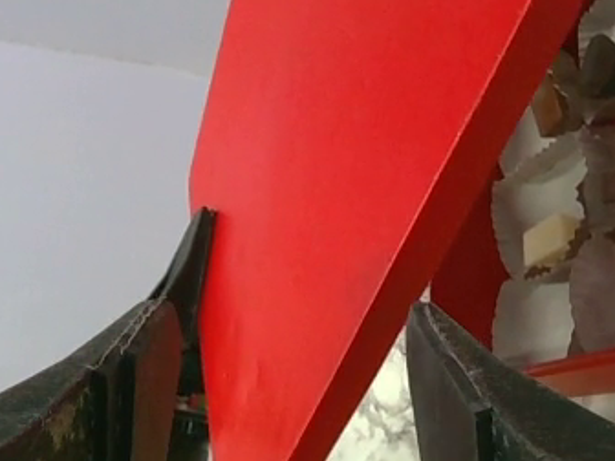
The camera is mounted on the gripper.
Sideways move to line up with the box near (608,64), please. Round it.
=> Roughly 0.16 m right.
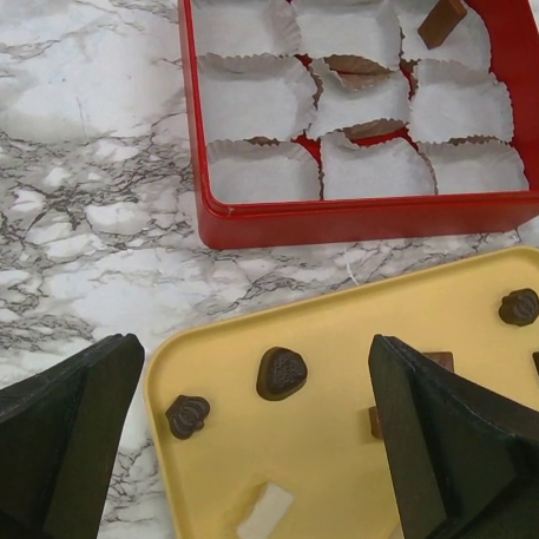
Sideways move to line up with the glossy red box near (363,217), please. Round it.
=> Roughly 0.06 m right.
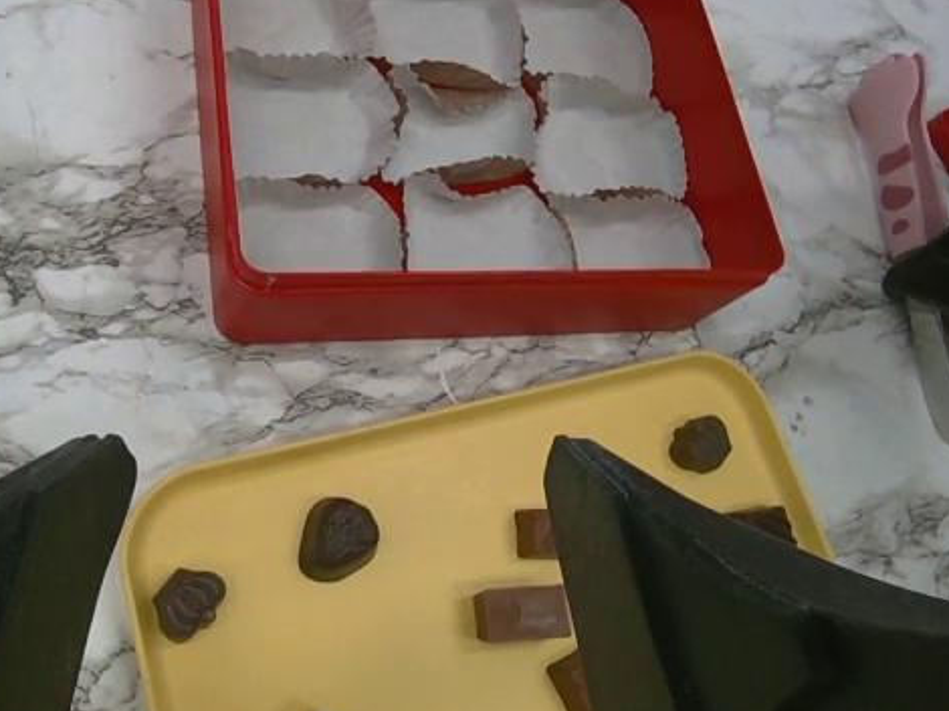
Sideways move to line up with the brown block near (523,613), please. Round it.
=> Roughly 0.07 m right.
